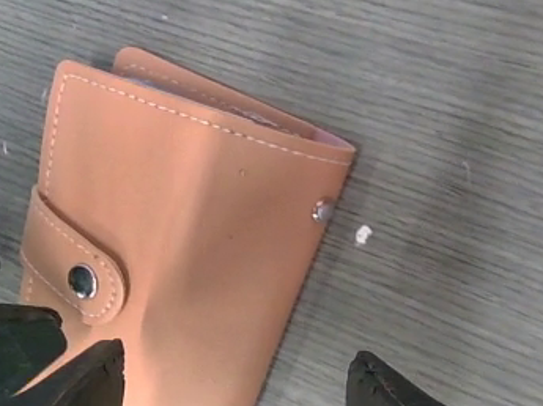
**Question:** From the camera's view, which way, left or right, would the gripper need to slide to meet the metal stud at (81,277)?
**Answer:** left

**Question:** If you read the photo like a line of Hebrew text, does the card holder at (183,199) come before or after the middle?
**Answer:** after

